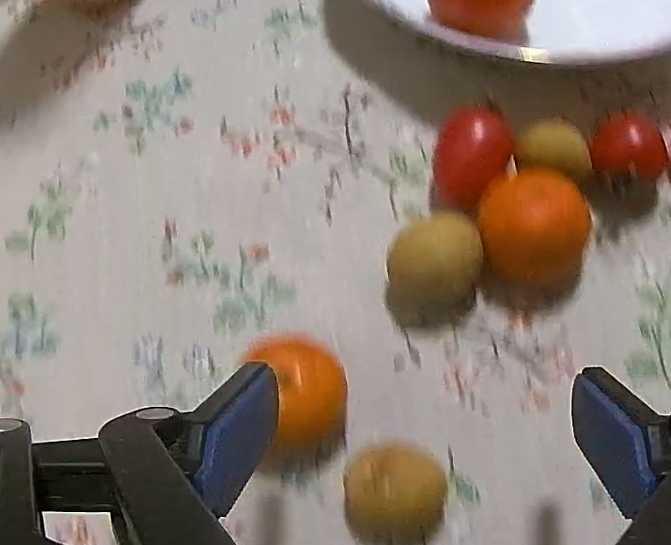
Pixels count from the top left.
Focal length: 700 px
Q: Which one is closer to the lens, the small longan-like brown fruit at <397, 491> or the point at <411, 14>, in this image?
A: The small longan-like brown fruit at <397, 491>
Q: Compute the depth of the mandarin at <303, 388> in camera coordinates.
A: 18.5 cm
Q: When you look at this picture and think about how far things are from the camera, which would you say is nearer, the point at <226, 343> or the point at <74, 25>?
A: The point at <226, 343>
Q: Can you measure the small longan-like brown fruit at <397, 491> to the mandarin at <303, 388>?
A: 3.7 cm
Q: Which is nearer to us in this shot, the point at <576, 486> or the point at <191, 345>?
A: The point at <576, 486>
Q: Is the point at <604, 303> or the point at <384, 132> the nearer one?
A: The point at <604, 303>
Q: In the actual world, the point at <191, 345> is how far from the point at <411, 14>?
A: 13.6 cm
